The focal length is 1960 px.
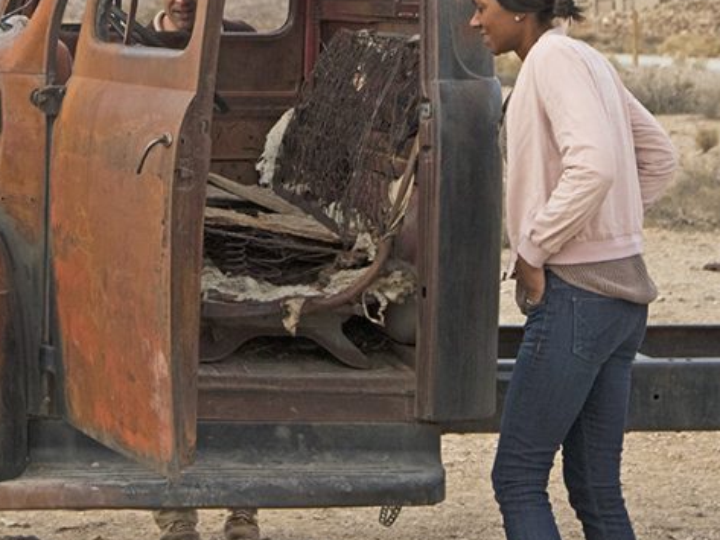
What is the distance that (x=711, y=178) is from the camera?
714 inches

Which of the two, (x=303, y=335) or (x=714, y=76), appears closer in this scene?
(x=303, y=335)

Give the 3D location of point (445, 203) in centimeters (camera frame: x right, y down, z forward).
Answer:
(21, -17, 490)

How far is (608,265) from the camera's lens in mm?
4606

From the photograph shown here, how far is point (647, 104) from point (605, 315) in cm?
2216

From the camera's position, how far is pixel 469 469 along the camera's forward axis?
7877mm

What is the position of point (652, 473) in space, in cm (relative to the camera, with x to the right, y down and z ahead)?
(114, 80, 788)

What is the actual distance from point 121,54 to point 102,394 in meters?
0.85

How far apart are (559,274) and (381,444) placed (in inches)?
29.8

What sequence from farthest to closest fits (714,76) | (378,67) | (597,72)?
(714,76) > (378,67) > (597,72)

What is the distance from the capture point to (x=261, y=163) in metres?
6.33

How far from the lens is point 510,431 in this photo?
4.70 meters

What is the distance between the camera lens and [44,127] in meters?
5.03

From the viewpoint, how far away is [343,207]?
579 centimetres

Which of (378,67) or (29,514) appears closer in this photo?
(378,67)

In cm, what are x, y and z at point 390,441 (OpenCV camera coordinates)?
(8, 44, 508)

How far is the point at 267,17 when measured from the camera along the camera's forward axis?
7235 millimetres

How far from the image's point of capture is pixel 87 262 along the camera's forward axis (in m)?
4.80

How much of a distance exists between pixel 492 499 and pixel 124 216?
3.23m

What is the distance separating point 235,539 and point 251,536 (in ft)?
0.18

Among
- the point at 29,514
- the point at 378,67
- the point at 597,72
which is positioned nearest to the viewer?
the point at 597,72

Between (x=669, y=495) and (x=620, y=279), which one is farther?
(x=669, y=495)

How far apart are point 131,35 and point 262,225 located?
33.2 inches
